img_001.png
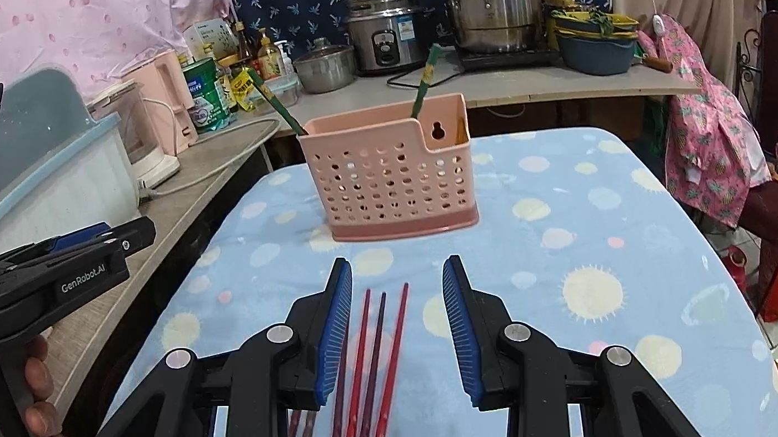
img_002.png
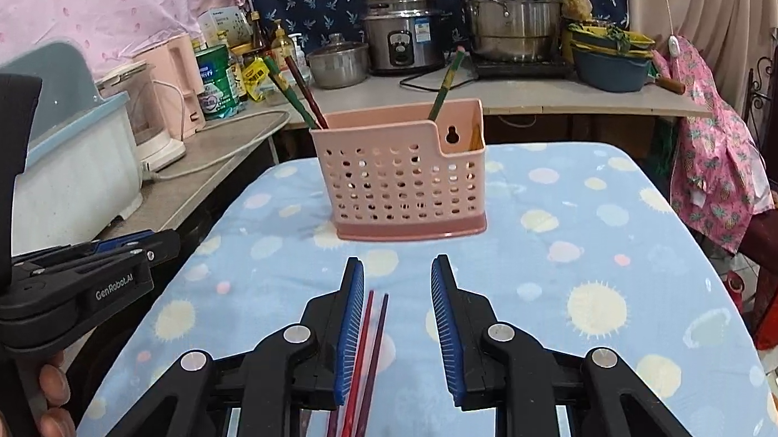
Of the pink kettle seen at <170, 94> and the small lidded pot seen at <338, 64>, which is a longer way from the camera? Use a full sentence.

Between the pink kettle seen at <170, 94> and the small lidded pot seen at <338, 64>, the greater distance from the camera belongs to the small lidded pot.

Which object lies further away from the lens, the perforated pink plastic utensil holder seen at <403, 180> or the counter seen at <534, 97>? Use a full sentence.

Of the perforated pink plastic utensil holder seen at <403, 180> and the counter seen at <534, 97>, the more remote from the camera is the counter.

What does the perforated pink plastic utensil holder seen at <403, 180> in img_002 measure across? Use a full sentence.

To fit around the perforated pink plastic utensil holder seen at <403, 180> in img_002, the fingers should spread 18.2 cm.

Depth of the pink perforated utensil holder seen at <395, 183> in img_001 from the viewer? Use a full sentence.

The depth of the pink perforated utensil holder seen at <395, 183> in img_001 is 38.1 cm.

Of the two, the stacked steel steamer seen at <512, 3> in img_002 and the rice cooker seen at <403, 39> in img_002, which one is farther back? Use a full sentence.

Comparing the stacked steel steamer seen at <512, 3> in img_002 with the rice cooker seen at <403, 39> in img_002, the object at greater depth is the rice cooker.

